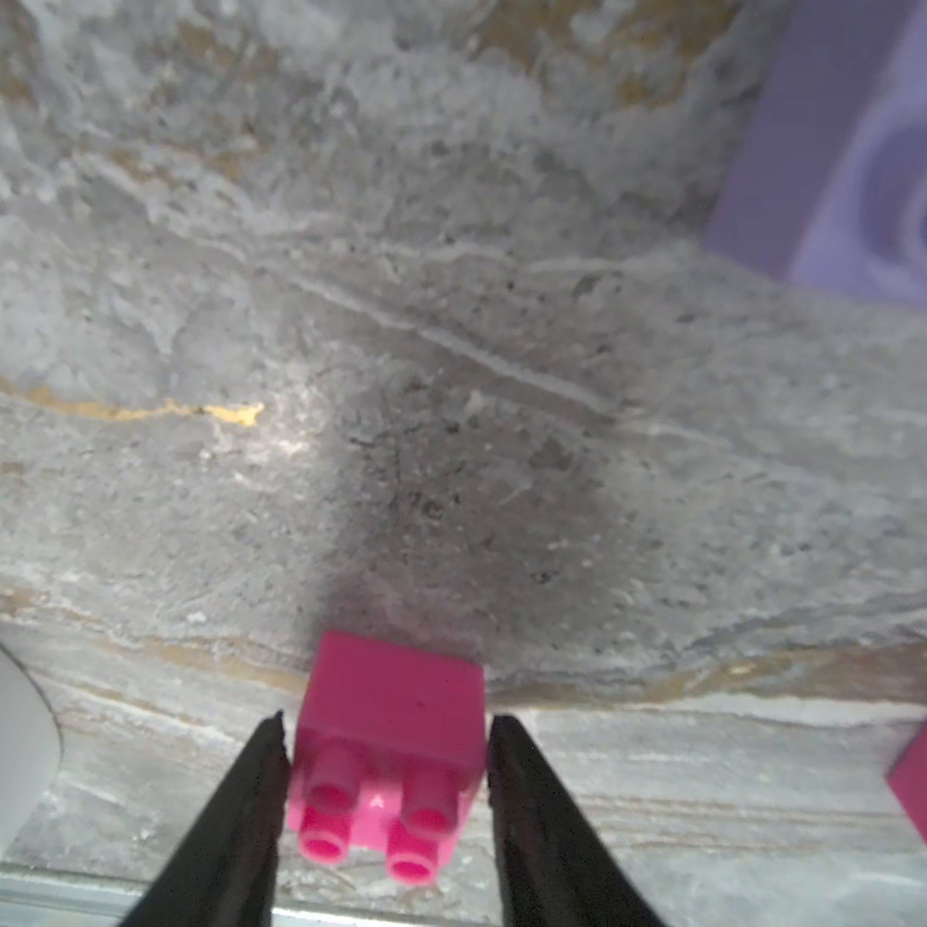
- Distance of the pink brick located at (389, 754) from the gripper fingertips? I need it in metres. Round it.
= 0.01
